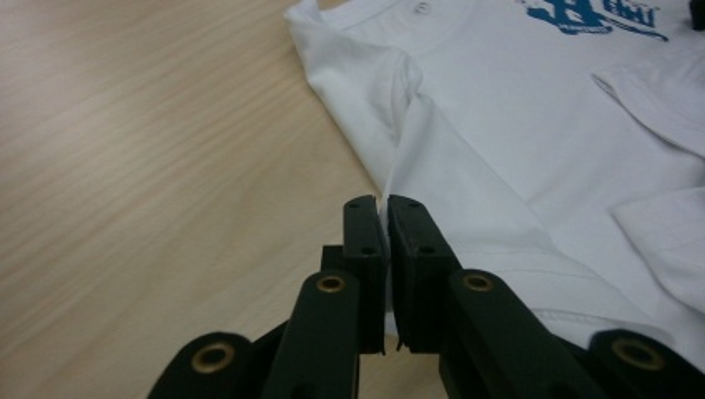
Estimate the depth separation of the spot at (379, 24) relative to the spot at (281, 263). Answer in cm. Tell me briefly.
The spot at (379, 24) is farther from the camera than the spot at (281, 263) by 8.0 centimeters.
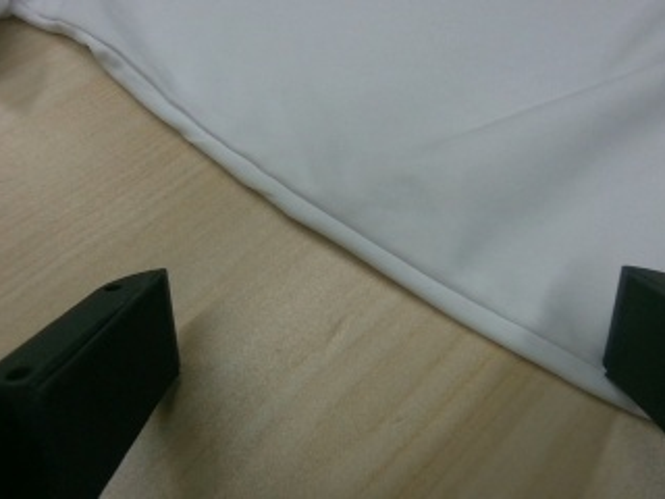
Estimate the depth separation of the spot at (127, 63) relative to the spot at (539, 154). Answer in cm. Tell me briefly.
The spot at (127, 63) is farther from the camera than the spot at (539, 154) by 2.3 centimeters.
